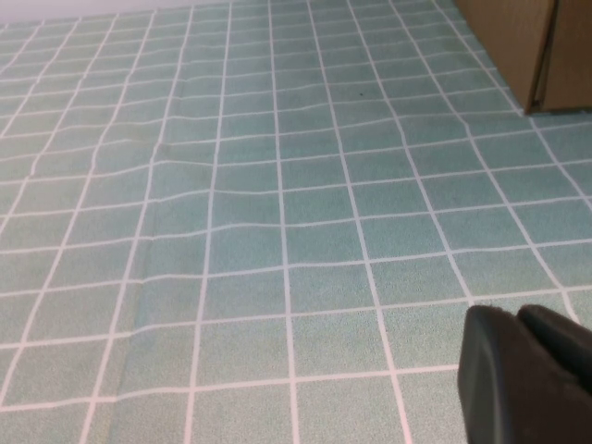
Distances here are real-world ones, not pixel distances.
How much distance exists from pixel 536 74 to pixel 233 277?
0.28m

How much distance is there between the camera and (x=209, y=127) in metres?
0.47

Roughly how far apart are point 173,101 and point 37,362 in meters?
0.29

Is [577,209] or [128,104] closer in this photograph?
[577,209]

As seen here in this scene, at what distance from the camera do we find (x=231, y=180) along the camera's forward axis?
1.349 ft

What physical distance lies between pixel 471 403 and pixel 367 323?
19.1cm

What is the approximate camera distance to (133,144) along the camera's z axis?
462 millimetres

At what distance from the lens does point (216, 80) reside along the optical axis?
0.55m

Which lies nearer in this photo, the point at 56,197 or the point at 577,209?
the point at 577,209

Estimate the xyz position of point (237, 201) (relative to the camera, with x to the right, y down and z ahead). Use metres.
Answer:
(-0.037, -0.020, 0.391)

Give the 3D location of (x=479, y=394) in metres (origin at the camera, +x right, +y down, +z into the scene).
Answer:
(0.034, 0.030, 0.102)

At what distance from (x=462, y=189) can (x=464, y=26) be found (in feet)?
0.96

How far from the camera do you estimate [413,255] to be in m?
0.34

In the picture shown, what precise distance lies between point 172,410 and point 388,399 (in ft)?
0.33

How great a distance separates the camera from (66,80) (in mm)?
576

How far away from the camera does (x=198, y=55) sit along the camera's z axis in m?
0.60

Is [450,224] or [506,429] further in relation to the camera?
[450,224]

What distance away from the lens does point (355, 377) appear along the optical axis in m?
0.27

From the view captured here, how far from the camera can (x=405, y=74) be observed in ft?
1.71

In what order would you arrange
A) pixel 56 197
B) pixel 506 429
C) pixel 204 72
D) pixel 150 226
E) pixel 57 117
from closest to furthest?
1. pixel 506 429
2. pixel 150 226
3. pixel 56 197
4. pixel 57 117
5. pixel 204 72

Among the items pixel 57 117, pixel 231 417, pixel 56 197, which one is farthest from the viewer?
pixel 57 117

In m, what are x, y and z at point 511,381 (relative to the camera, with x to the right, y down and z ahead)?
(0.033, 0.023, 0.085)

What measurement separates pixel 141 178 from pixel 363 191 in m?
0.17
